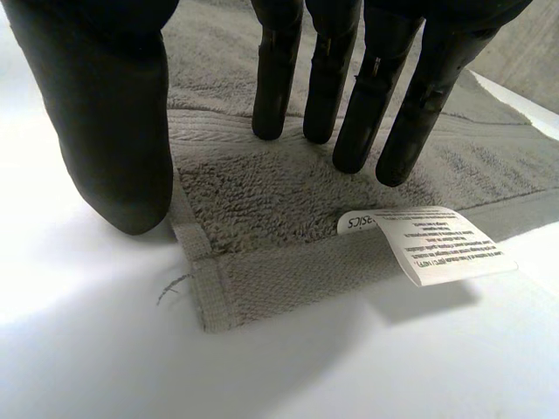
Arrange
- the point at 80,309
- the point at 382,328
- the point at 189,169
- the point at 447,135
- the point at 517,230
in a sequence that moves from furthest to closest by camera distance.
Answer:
the point at 447,135 → the point at 517,230 → the point at 189,169 → the point at 382,328 → the point at 80,309

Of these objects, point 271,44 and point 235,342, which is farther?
point 271,44

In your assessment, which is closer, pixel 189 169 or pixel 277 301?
pixel 277 301

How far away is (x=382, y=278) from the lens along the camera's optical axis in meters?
0.117

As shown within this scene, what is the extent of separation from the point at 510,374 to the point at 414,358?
33 mm

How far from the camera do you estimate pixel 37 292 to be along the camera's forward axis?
0.081 meters

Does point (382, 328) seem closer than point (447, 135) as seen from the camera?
Yes

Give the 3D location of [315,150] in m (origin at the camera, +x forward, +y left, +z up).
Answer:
(0.165, -0.019, 0.027)

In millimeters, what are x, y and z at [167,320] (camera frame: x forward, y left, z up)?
(85, 27, -28)

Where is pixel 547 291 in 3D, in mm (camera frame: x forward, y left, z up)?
(143, -114, -35)

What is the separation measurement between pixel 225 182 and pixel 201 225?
0.025 meters

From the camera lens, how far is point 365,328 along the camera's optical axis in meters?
0.101

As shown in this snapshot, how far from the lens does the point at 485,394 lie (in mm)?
97

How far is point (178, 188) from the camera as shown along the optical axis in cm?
12.2

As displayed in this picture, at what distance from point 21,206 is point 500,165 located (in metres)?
0.261

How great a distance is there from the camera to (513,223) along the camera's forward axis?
0.584 feet

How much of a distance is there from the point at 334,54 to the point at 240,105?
0.059 m

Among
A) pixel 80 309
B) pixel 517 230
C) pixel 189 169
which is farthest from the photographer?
pixel 517 230

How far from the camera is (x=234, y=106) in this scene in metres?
0.173

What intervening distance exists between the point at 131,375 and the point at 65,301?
0.97 inches

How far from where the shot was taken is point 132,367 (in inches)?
2.97

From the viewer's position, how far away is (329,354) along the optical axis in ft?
0.301

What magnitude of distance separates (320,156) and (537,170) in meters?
0.186
